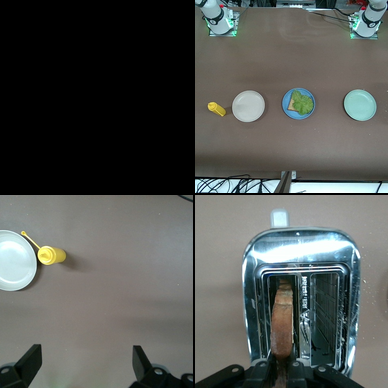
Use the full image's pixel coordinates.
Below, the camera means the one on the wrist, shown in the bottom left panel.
<question>How far must I translate sideways so my jaws align with the yellow squeeze bottle at (x=51, y=255)? Round it.</question>
<answer>For the yellow squeeze bottle at (x=51, y=255): 11 cm to the left.</answer>
<question>how much further does the gripper need to advance to be level with the yellow squeeze bottle at (x=51, y=255)
Round it.</question>
<answer>That'd be 25 cm.</answer>
<question>The yellow squeeze bottle at (x=51, y=255): how far above or below the gripper axis, as the wrist camera sees it? Round it.</question>
<answer>Should be 12 cm up.</answer>
